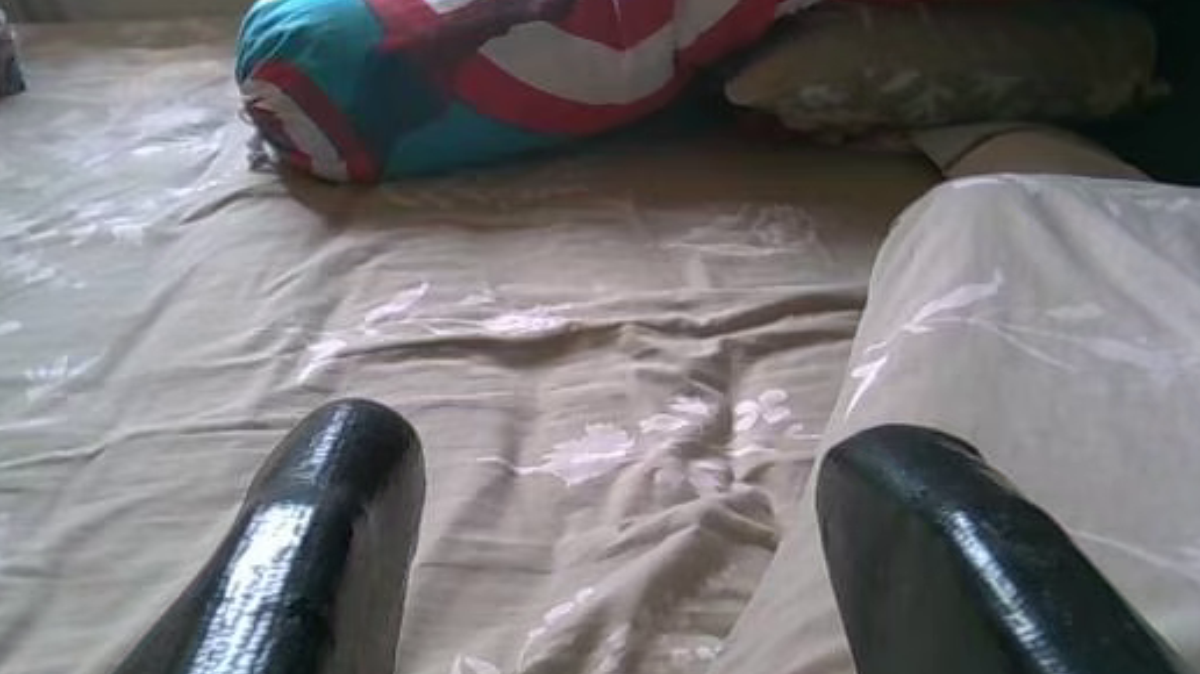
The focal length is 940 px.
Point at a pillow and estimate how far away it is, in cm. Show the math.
Position in the image: (854, 68)
Edge pixels: (732, 76), (1153, 58)
Span in the image = sqrt((1153 - 732)^2 + (76 - 58)^2) = 421 px
Physical span ≈ 40.3 cm
Distance from the camera = focal length * physical span / span in the image = 940 * 40.3 / 421 = 90.0 cm
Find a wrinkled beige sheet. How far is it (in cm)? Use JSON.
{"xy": [63, 363], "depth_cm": 68.0}
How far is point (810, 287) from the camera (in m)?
0.742
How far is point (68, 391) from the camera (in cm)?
65.5
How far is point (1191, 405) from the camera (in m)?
0.454
